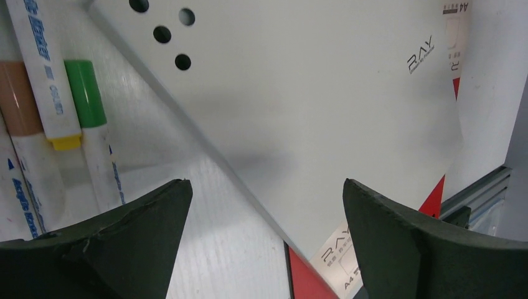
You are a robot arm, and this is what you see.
Relative to where the hand is now, is the marker at (30,15) left or right?
Answer: That's left.
Would the gripper have to move left or right to meet the yellow cap at (65,143)?
Answer: Left, I think.
What distance along the pointing axis separates the jaws from the marker at (30,15)?
Answer: About 0.028 meters.
